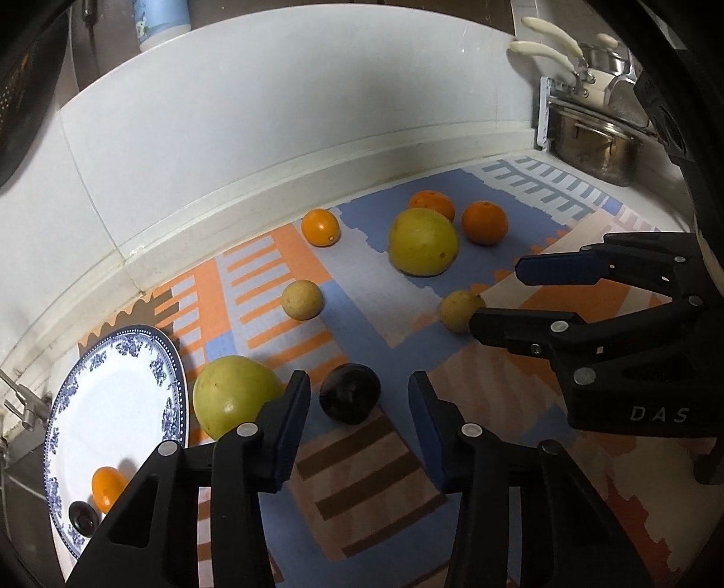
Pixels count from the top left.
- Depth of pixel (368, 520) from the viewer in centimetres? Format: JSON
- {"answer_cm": 9.8}
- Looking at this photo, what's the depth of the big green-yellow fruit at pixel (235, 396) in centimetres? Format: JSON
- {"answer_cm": 11.0}
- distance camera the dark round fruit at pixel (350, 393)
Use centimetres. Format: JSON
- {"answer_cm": 12.1}
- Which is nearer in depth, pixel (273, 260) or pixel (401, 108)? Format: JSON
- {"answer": "pixel (273, 260)"}
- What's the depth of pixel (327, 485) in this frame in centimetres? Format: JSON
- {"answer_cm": 11.2}
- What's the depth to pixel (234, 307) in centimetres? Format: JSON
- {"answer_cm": 20.6}
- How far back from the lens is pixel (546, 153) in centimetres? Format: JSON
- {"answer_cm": 40.9}
